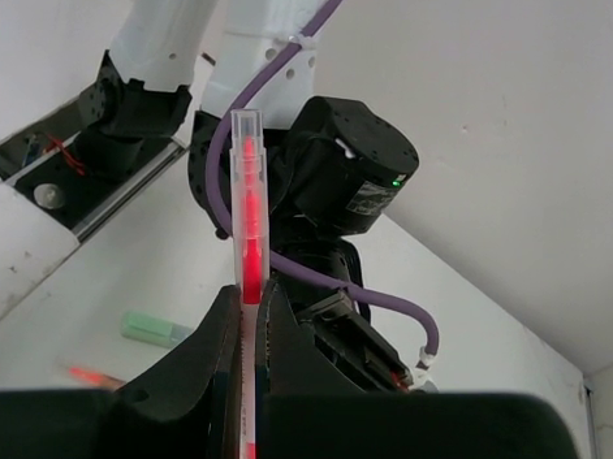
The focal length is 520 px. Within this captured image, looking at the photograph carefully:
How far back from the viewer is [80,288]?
459mm

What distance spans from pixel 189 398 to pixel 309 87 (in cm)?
29.3

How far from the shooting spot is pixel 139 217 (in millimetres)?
542

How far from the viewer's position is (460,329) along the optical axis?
0.736m

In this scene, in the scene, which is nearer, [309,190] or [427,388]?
[309,190]

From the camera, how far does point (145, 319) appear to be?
463mm

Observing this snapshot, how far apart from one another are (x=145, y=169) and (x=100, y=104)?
14.1 centimetres

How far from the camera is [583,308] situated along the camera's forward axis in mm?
822

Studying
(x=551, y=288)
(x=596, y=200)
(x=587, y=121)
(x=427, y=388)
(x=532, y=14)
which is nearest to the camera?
(x=427, y=388)

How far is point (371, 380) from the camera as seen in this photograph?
0.253m

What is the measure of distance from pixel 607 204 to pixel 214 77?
61.3 cm

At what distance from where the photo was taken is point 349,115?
0.282 meters

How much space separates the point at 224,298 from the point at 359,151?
15.2 centimetres

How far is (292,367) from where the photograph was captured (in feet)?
0.284

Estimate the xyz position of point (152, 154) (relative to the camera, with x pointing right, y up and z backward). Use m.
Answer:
(-0.184, 0.090, -0.605)

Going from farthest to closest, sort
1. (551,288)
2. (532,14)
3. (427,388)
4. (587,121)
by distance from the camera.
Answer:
(551,288), (587,121), (532,14), (427,388)

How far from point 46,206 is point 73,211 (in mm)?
26

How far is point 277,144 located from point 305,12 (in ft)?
0.272

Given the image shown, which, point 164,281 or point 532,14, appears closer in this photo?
point 164,281

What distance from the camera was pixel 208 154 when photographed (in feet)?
1.039

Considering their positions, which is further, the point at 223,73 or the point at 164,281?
the point at 164,281

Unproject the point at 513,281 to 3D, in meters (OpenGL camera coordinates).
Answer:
(0.327, -0.082, -0.833)

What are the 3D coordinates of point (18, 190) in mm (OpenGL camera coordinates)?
(-279, 38, -480)
